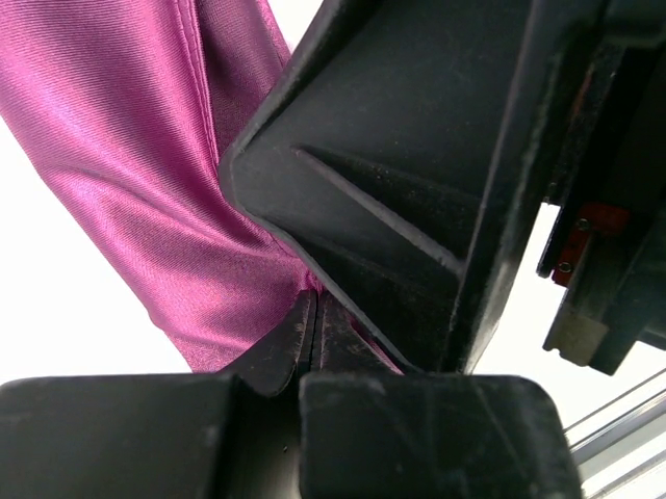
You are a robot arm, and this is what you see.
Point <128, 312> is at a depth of 0.153 m.
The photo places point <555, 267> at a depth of 0.086 m.
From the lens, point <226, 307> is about 0.155 m away.
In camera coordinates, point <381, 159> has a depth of 0.077 m.
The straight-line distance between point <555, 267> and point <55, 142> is 0.141 m.
